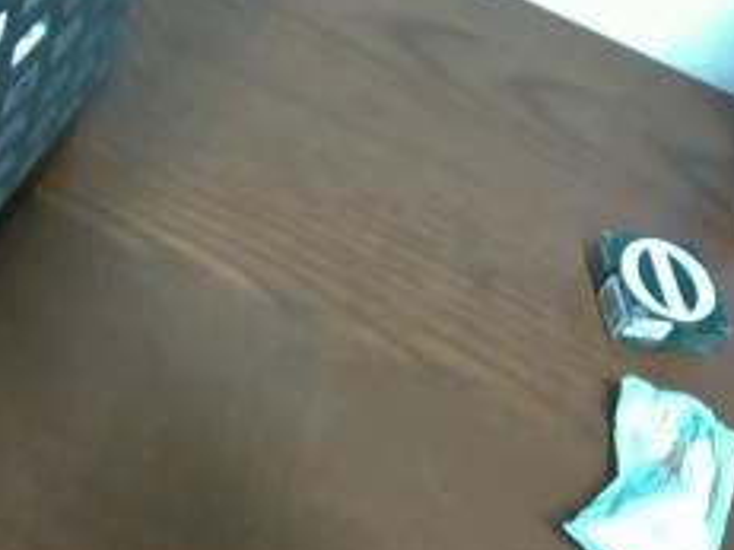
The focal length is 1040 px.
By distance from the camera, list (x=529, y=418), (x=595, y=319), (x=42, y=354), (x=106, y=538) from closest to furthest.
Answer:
1. (x=106, y=538)
2. (x=42, y=354)
3. (x=529, y=418)
4. (x=595, y=319)

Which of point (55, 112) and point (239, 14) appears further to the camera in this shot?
point (239, 14)

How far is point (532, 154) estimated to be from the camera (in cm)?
62.8

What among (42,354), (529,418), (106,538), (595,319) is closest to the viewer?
(106,538)

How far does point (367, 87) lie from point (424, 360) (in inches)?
7.59

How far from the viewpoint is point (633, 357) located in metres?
0.547

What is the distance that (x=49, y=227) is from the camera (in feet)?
1.564

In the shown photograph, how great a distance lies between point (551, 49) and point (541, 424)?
12.04 inches

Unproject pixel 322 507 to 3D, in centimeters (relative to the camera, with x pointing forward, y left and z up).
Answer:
(43.1, 1.9, -9.8)

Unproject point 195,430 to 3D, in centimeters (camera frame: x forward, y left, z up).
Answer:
(43.4, 7.3, -6.6)

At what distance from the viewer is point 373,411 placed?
0.470 m

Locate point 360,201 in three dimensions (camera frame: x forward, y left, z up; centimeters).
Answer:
(55.4, 0.4, 3.8)

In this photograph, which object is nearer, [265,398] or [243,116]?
[265,398]

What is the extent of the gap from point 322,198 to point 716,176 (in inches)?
11.09

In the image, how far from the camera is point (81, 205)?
1.610 feet

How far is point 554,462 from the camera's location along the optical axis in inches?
19.13

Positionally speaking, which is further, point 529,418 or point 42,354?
point 529,418

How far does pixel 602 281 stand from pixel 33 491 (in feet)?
1.029

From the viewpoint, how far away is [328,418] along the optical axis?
46.1 centimetres

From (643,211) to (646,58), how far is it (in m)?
0.158

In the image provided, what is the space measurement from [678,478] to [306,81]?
30.3 cm

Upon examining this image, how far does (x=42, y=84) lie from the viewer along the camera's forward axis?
0.397 m

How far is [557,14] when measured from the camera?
0.734 m
